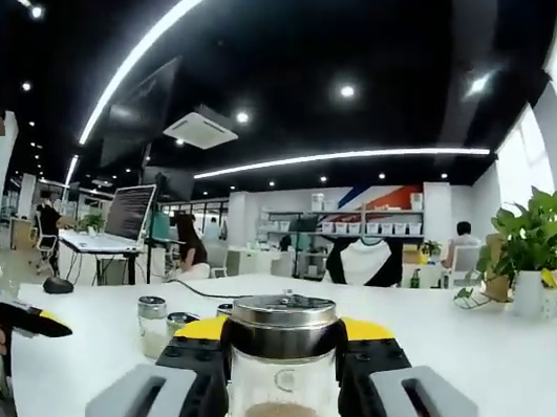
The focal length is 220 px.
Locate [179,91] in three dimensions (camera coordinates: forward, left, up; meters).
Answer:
(2.608, 1.399, 1.673)

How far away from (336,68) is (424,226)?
375.2 centimetres

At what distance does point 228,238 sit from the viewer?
18.369ft

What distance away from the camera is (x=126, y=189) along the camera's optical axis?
2.670 ft

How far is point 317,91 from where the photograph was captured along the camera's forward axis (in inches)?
103.43

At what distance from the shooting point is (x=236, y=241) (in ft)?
18.20

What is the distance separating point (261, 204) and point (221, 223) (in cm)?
120.2

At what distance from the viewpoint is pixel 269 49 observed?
197.0 cm

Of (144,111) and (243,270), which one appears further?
(243,270)

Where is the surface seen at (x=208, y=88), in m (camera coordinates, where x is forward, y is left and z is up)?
(2.615, 0.966, 1.655)

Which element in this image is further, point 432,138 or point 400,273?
point 432,138

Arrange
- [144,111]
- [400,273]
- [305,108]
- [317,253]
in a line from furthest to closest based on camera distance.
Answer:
[317,253] → [305,108] → [400,273] → [144,111]

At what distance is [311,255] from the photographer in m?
4.80

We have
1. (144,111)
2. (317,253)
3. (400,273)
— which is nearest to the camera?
(144,111)

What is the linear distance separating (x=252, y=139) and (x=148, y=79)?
3457mm

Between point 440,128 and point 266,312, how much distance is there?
4.06 m

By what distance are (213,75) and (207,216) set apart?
4.11 metres

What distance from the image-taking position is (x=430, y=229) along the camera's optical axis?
3.97m

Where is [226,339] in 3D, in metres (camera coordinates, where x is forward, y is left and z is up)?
(0.086, 0.024, -0.059)

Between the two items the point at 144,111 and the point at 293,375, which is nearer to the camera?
the point at 293,375

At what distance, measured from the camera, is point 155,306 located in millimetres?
244

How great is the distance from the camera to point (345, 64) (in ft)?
6.75

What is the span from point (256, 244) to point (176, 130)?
2522 mm
